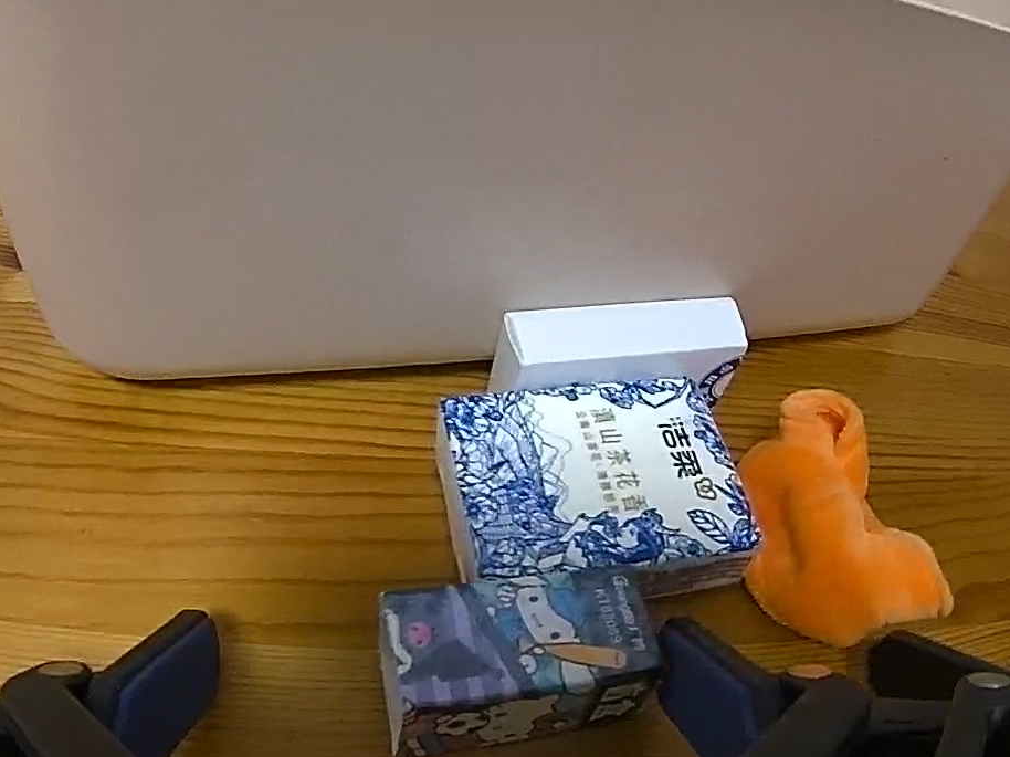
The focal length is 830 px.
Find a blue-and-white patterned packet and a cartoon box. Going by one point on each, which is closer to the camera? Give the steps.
Blue-and-white patterned packet: pixel (596, 483), depth ≈ 16.7 cm
Cartoon box: pixel (513, 676), depth ≈ 13.3 cm
Comparison: 13.3 < 16.7
Closer: cartoon box
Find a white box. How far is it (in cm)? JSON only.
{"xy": [623, 339], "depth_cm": 18.4}
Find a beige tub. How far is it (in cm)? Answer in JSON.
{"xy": [441, 151], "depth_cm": 14.3}
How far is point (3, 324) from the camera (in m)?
0.206
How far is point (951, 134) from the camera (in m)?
0.160
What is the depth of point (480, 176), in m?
0.149
